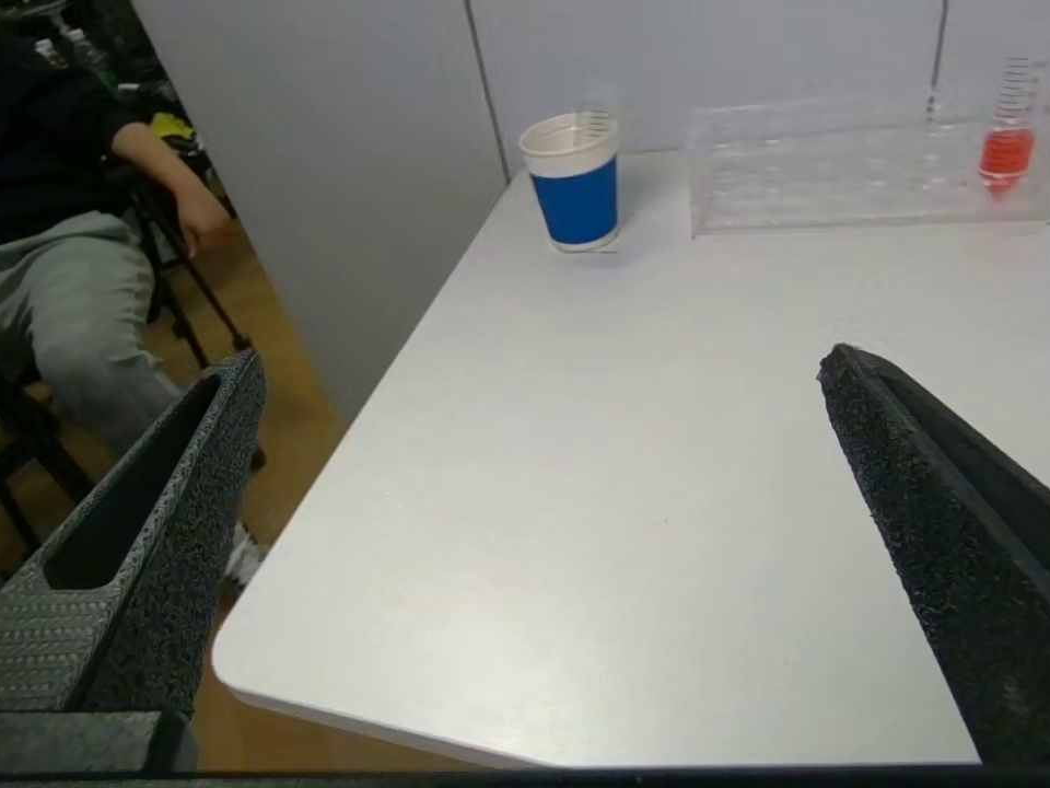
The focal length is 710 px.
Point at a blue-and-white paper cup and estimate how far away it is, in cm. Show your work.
Pixel: (578, 132)
Endpoints: (560, 115), (603, 244)
Span in pixels = sqrt((603 - 560)**2 + (244 - 115)**2) = 136 px
Physical span ~ 11.6 cm
Distance = focal length * physical span / span in pixels = 710 * 11.6 / 136 = 60.6 cm
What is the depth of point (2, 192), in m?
1.317
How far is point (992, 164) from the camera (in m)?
0.493
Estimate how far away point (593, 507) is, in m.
0.381
